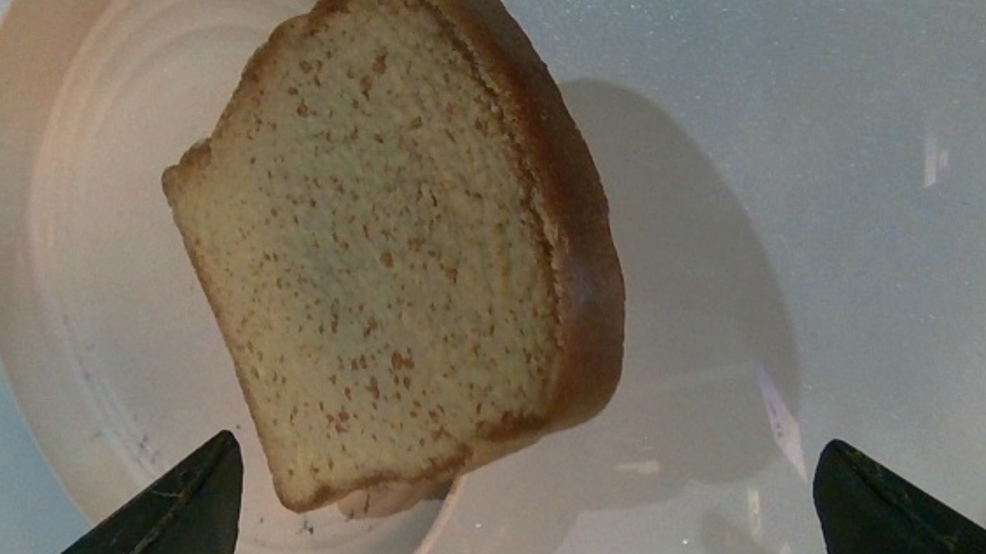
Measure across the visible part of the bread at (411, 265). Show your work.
True size ≈ 10.0 cm
Opposite edges: (313, 6), (486, 464)
Apparent size = √((486 - 313)² + (464 - 6)²) = 490 px
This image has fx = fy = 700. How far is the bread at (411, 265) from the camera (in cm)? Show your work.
Distance = focal length × true size / apparent size = 700 × 10.0 / 490 = 14.3 cm
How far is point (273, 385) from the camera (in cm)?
19.6
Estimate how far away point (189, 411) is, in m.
0.252
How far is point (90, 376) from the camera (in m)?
0.268
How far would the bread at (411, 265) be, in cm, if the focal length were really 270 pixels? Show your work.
Distance = focal length × true size / apparent size = 270 × 10.0 / 490 = 5.5 cm
